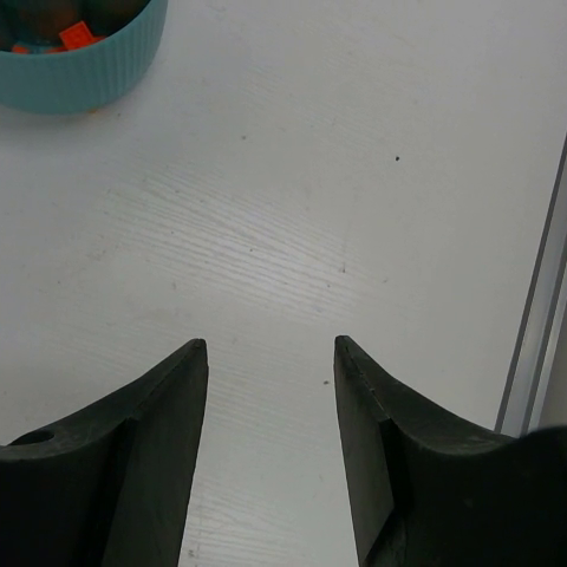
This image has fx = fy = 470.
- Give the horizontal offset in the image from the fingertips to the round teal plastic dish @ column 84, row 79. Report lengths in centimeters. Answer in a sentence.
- Laterally, the round teal plastic dish lies away from the gripper tips by 10.1 cm left.
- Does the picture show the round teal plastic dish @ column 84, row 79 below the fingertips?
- No.
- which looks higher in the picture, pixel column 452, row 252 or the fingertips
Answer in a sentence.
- Pixel column 452, row 252 is higher in the picture.
